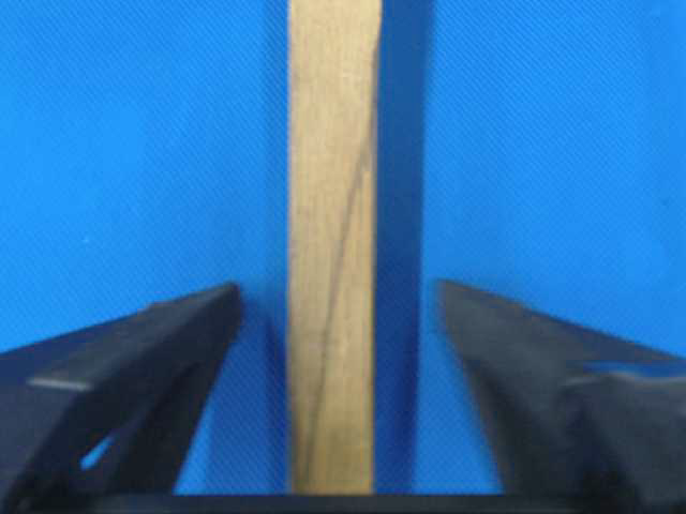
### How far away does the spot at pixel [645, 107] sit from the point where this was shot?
0.171 m

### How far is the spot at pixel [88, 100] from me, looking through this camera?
0.165 m

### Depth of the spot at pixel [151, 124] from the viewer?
0.165 m

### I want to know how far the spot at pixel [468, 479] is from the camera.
0.161 m

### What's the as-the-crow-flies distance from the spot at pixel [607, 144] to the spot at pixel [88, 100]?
0.125 m

